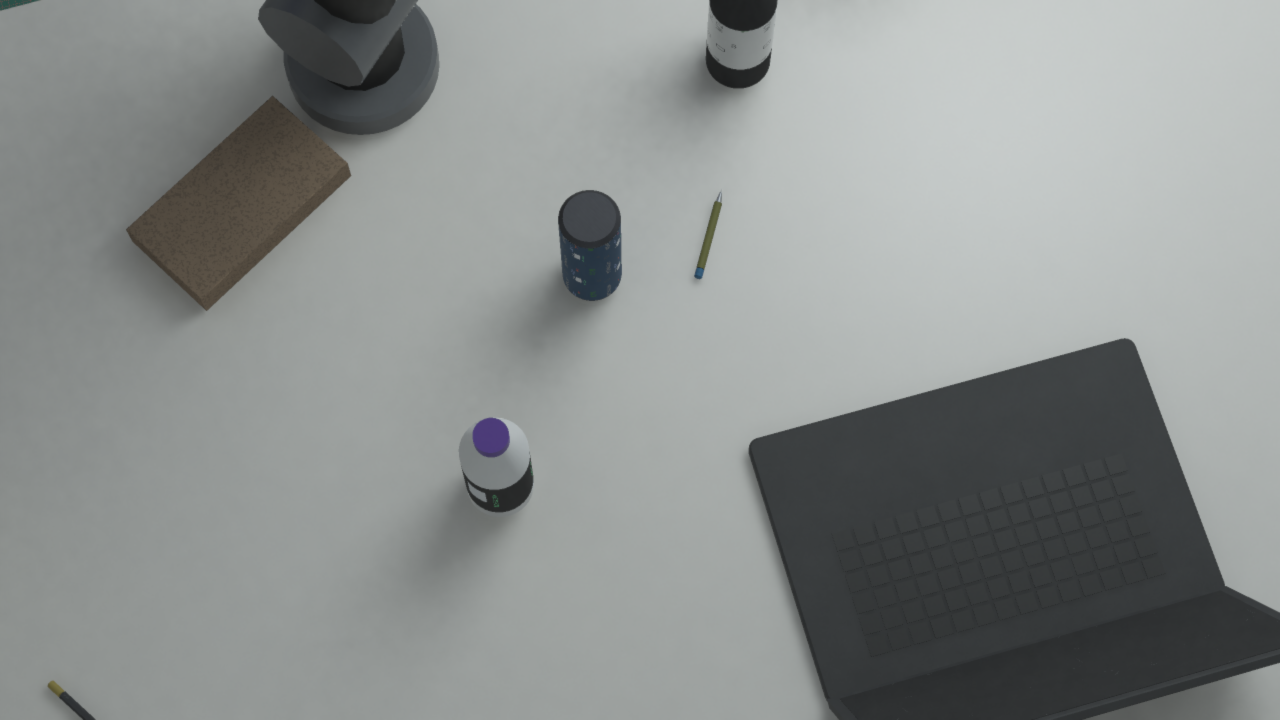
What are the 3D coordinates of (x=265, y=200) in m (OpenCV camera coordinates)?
(-0.334, -0.142, 2.086)

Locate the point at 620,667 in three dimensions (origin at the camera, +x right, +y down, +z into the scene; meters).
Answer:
(-0.016, 0.260, 1.979)

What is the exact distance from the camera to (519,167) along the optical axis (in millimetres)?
2130

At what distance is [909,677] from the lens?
196.1cm

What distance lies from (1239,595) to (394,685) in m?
0.711

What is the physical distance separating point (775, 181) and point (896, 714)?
0.522m

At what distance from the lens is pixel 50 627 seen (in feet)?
6.528

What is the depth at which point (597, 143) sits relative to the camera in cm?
213.8

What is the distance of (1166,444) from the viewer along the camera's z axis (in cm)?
203.2

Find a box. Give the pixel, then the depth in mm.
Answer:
(239, 202), 2085 mm

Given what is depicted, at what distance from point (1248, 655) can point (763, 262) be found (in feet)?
1.863

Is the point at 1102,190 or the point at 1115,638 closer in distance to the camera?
the point at 1115,638

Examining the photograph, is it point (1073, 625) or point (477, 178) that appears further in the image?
point (477, 178)

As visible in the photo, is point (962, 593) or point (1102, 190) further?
point (1102, 190)

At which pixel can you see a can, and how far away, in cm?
(590, 244), 196.3 cm

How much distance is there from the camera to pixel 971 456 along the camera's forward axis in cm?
202.8

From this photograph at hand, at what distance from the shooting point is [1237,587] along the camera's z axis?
2003 mm

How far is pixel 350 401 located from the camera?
2.056 meters

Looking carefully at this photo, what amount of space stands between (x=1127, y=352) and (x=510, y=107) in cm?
59.9
